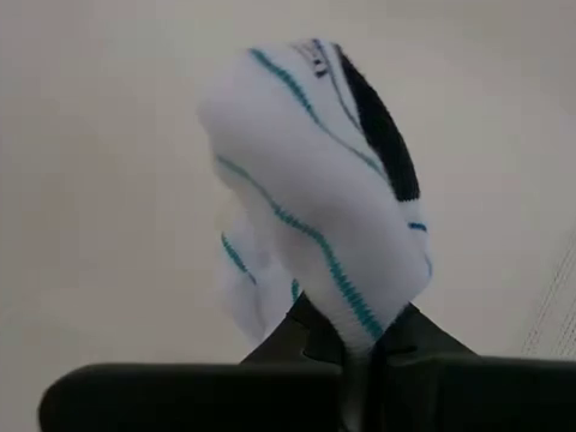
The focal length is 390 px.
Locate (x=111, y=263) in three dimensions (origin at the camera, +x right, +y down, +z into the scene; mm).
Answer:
(-106, 28, 232)

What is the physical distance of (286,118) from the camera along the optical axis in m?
0.080

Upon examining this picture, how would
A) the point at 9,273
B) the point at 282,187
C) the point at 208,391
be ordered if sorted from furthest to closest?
the point at 9,273, the point at 282,187, the point at 208,391

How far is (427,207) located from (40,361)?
0.846 ft

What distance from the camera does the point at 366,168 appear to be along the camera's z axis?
0.083 metres

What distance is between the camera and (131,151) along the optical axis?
0.241 m

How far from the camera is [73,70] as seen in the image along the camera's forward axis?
23.1cm

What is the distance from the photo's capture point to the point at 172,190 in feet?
0.800

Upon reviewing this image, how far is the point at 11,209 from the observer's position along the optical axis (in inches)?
8.82

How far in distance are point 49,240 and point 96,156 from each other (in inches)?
2.23

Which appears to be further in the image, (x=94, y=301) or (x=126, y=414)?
(x=94, y=301)

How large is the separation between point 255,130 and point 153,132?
7.27 inches

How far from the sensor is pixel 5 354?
22.3 centimetres

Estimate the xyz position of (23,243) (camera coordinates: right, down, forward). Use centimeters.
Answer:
(-15.3, 1.6, 22.5)

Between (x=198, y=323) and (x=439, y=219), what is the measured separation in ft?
0.562

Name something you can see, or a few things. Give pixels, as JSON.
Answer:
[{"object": "white striped sock", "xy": [353, 323]}]

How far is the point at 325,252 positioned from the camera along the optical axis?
82 mm

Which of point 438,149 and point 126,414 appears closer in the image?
point 126,414
